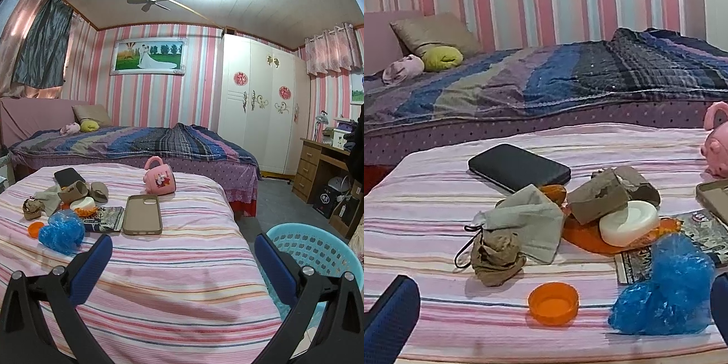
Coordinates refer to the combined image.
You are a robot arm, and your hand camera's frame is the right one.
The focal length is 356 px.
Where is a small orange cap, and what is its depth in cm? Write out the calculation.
Position in the image: (554, 302)
Edge pixels: (527, 304), (579, 304)
Size in pixels = 579 − 527 = 52 px
Real size ≈ 4.1 cm
Distance from the camera = focal length × real size ÷ size in pixels = 356 × 4.1 ÷ 52 = 28.1 cm
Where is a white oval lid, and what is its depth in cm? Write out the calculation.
Position in the image: (629, 222)
Edge pixels: (603, 240), (656, 208)
Size in pixels = √((656 − 603)² + (240 − 208)²) = 62 px
Real size ≈ 6.2 cm
Distance from the camera = focal length × real size ÷ size in pixels = 356 × 6.2 ÷ 62 = 35.6 cm
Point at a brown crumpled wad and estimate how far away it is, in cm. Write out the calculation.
Position in the image: (498, 255)
Edge pixels: (486, 231), (506, 281)
Size in pixels = √((506 − 486)² + (281 − 231)²) = 54 px
Real size ≈ 4.9 cm
Distance from the camera = focal length × real size ÷ size in pixels = 356 × 4.9 ÷ 54 = 32.3 cm
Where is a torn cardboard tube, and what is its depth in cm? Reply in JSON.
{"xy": [608, 195], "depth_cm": 33.8}
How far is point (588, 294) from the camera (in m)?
0.289
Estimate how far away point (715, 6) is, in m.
2.026
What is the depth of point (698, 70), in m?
1.074
